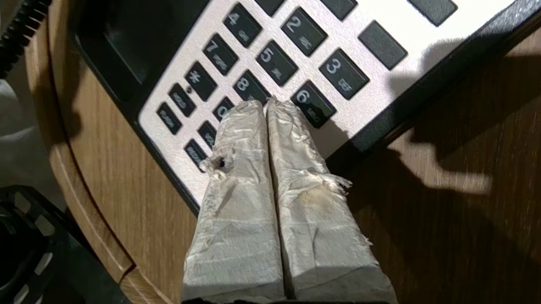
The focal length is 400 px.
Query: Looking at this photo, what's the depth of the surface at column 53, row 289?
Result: approx. 16.5 inches
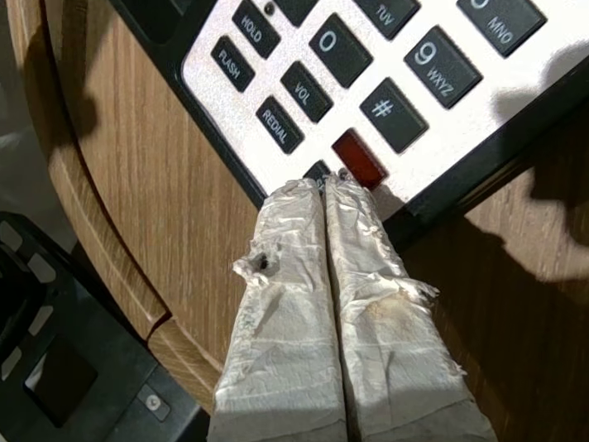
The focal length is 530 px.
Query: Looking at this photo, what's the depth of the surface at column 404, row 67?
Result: approx. 5.0 inches
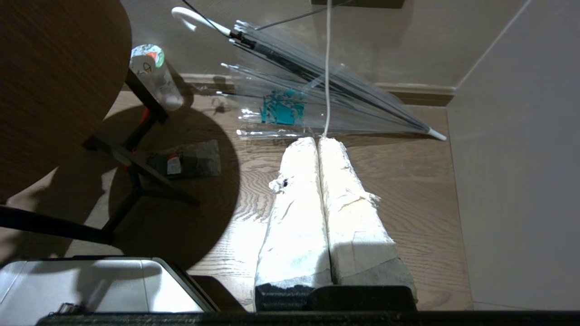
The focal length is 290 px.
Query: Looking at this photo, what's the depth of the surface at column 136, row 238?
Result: approx. 28.9 inches
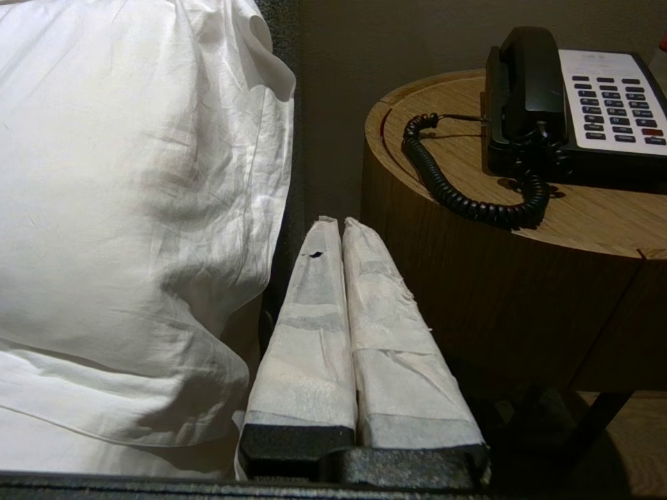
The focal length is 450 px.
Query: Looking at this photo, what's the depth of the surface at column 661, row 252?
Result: approx. 12.8 inches
